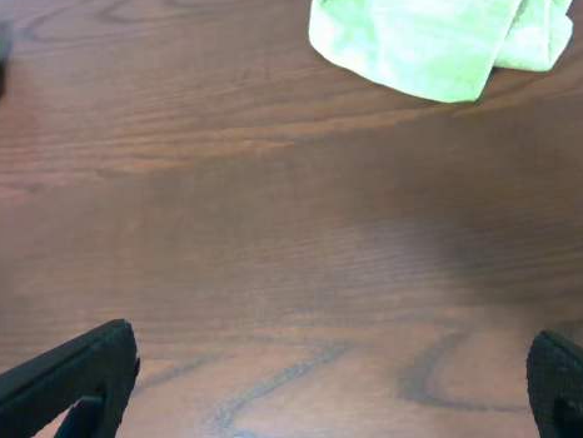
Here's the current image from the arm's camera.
Prompt: From what the wrist cam shows, up or down to be dead-on the green cloth near (418, 38)?
A. down
B. up
Response: B. up

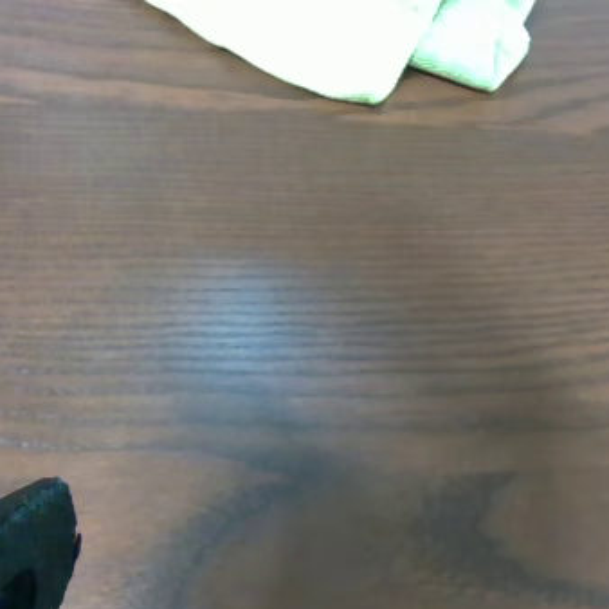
Prompt: From what the wrist cam shows, up or down to be dead-on the green cloth near (334, 45)?
A. up
B. down
Response: A. up

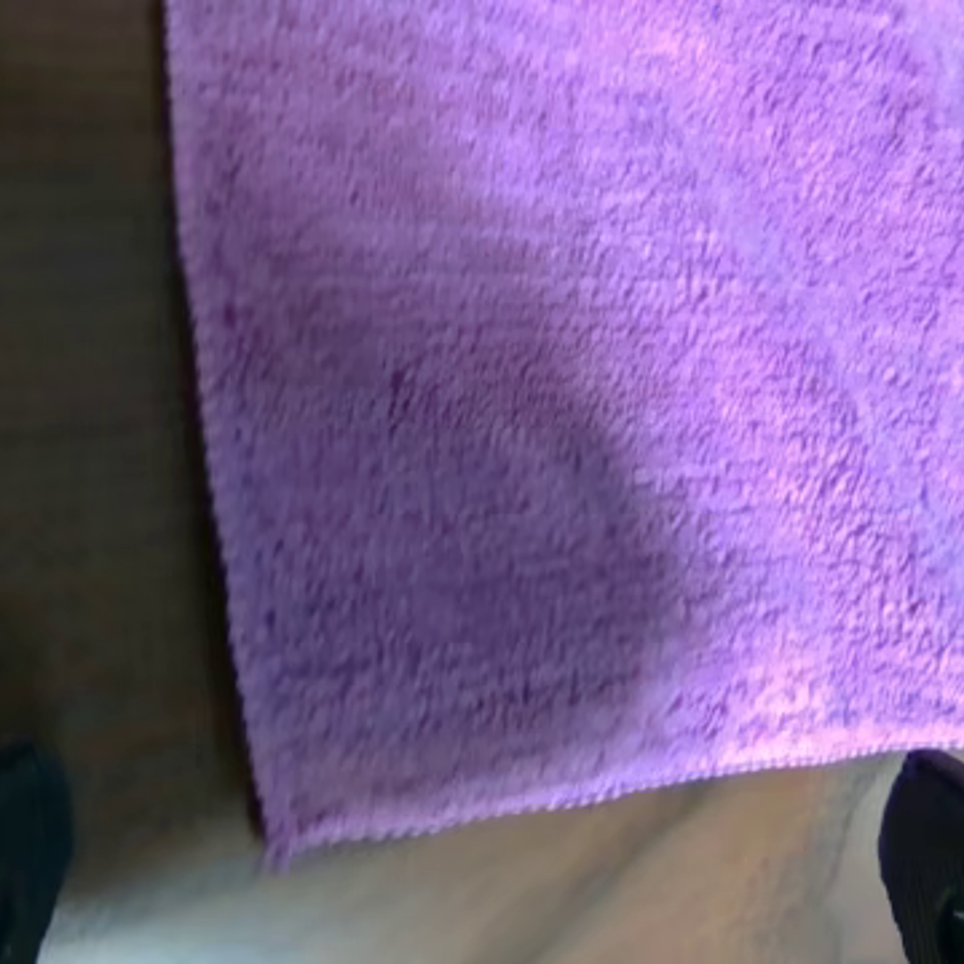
Prompt: From what the wrist cam shows, up or down to be dead-on the purple cloth near (732, 303)?
A. up
B. down
Response: A. up

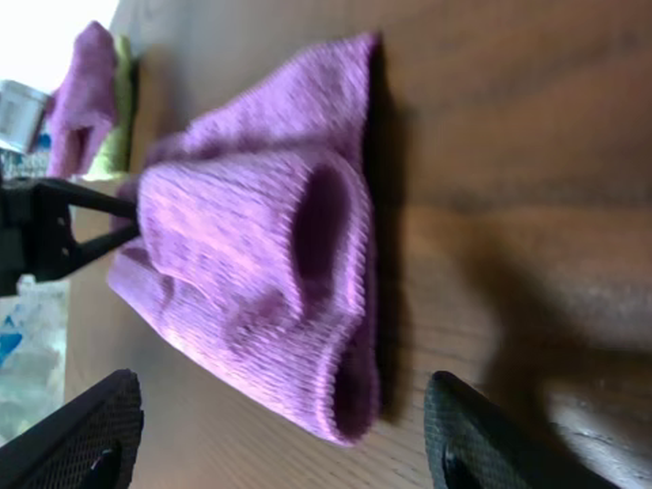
Prompt: From what the wrist cam shows, up or down to be dead-on the purple cloth near (82, 109)?
A. up
B. down
Response: A. up

